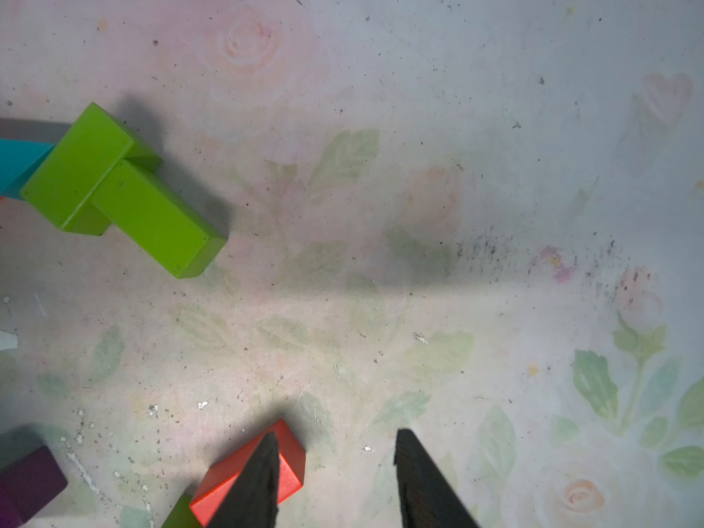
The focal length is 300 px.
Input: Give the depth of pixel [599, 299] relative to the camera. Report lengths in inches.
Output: 8.7 inches
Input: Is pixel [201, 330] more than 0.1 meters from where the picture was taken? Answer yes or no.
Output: yes
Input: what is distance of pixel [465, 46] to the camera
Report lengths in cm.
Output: 20.5 centimeters
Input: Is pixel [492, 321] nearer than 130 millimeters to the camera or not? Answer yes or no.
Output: no
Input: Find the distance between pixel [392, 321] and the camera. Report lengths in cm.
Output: 20.3 centimeters
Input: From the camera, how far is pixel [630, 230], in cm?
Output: 22.4 centimeters
